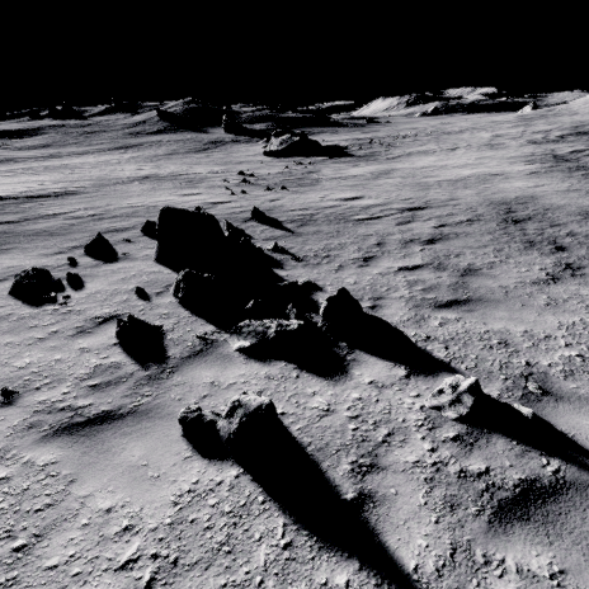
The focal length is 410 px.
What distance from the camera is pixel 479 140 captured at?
3937cm

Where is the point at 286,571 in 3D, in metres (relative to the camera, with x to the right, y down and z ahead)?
(-0.07, 1.88, 2.90)

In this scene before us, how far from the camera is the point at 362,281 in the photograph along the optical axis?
834 cm

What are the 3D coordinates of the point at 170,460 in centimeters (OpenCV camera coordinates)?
(-116, 153, 382)

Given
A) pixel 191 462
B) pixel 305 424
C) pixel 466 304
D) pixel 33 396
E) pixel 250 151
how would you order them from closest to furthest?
pixel 191 462 < pixel 305 424 < pixel 33 396 < pixel 466 304 < pixel 250 151

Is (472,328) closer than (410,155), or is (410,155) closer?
(472,328)

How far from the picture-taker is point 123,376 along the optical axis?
5.14 metres

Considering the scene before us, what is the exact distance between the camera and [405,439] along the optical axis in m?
4.11

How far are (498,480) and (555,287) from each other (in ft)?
17.9

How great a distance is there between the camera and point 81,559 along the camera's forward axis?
2.93 metres

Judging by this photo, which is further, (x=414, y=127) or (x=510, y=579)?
(x=414, y=127)

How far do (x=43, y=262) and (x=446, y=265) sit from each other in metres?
9.83

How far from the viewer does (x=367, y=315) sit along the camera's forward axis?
21.3ft

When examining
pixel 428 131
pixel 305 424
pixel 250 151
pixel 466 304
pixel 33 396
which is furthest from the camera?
pixel 428 131

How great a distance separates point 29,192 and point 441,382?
2473 centimetres

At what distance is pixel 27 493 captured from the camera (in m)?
3.45

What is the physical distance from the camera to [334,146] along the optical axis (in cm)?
4417

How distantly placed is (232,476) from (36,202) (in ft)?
66.5

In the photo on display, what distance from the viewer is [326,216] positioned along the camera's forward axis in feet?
46.1

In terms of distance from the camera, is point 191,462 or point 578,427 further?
point 578,427

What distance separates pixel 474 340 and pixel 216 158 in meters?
39.7

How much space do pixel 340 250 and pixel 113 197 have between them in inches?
554

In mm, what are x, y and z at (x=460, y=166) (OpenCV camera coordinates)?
(9662, -7564, 24165)
